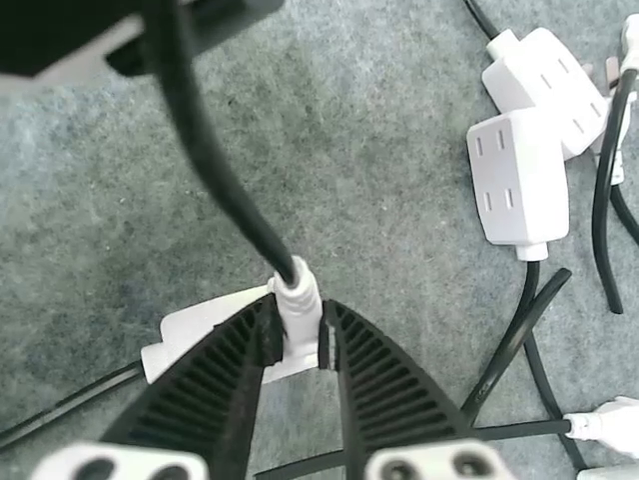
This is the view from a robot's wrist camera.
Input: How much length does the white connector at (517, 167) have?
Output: Approximately 5.7 cm
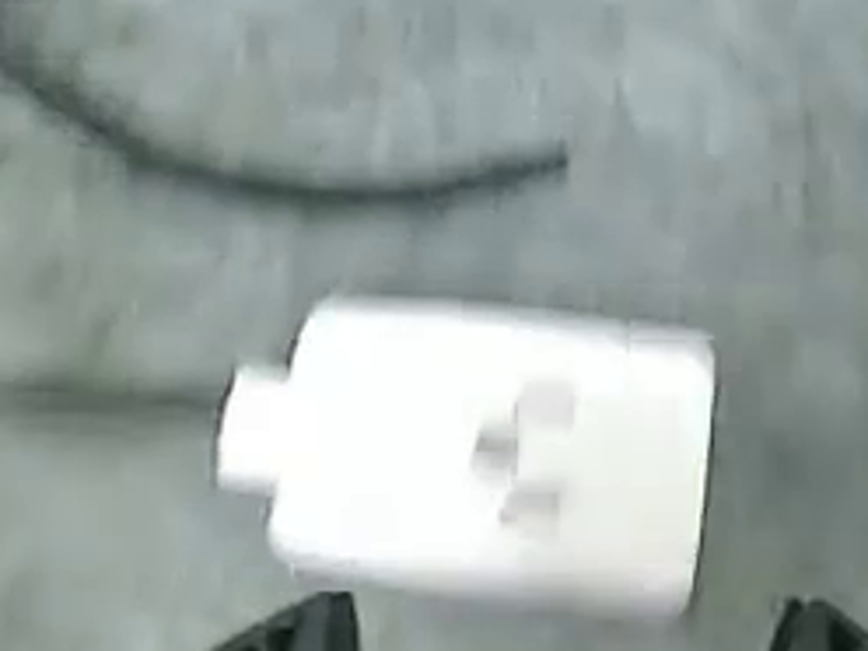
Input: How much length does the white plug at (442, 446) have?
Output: Approximately 5.8 cm
